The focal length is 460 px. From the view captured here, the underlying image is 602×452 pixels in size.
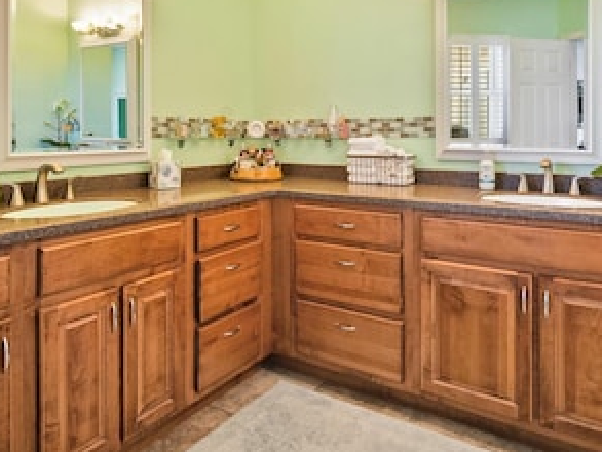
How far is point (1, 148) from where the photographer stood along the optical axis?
6.15 feet

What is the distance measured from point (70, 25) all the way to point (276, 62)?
1.33 metres

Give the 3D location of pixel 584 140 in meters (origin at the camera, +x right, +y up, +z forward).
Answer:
(1.37, 0.44, 2.19)

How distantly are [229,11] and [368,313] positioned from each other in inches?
82.2

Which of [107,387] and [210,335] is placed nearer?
[107,387]

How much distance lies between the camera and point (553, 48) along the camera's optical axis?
2.21m

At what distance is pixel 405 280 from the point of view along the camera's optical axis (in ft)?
6.98

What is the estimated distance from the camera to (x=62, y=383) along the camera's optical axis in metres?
1.61

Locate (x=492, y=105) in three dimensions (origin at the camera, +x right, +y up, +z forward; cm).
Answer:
(102, 67, 239)

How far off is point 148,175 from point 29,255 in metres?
1.12

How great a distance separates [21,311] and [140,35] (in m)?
1.56

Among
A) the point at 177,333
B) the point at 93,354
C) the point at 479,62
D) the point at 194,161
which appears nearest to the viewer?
the point at 93,354

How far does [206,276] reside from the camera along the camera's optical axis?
2108 millimetres

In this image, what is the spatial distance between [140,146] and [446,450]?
1.98 m

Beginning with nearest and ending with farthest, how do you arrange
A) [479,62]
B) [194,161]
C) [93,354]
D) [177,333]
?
[93,354] < [177,333] < [479,62] < [194,161]

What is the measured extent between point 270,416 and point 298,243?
0.77 meters

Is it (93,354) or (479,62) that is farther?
(479,62)

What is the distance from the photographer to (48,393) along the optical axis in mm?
1571

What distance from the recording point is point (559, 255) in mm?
1766

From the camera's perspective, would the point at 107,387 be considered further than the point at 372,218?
No

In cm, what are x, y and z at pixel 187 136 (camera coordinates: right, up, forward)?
(-67, 56, 271)

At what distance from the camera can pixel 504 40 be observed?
2.32 m

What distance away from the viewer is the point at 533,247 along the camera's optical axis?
1.81m
